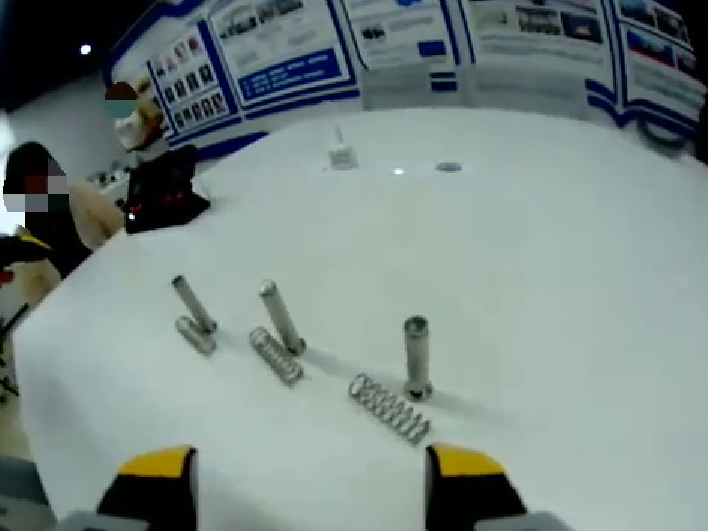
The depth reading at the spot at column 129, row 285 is 36.1 centimetres.
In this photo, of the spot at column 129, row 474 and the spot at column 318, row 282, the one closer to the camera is the spot at column 129, row 474.
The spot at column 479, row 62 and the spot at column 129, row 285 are 211.7 centimetres apart.
